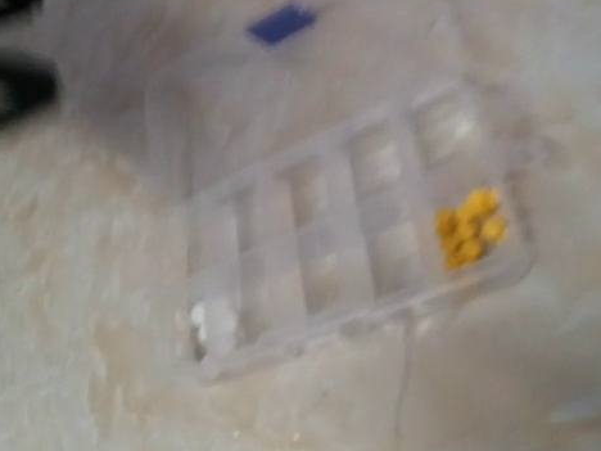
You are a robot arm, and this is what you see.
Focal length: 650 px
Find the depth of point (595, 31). 0.190 metres
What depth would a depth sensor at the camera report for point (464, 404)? 0.171 metres
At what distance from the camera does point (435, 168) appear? 0.204 metres
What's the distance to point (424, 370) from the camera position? 0.181 metres
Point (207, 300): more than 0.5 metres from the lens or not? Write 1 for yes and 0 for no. 0
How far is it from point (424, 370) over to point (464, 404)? 0.015 metres
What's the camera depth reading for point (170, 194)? 0.272 metres
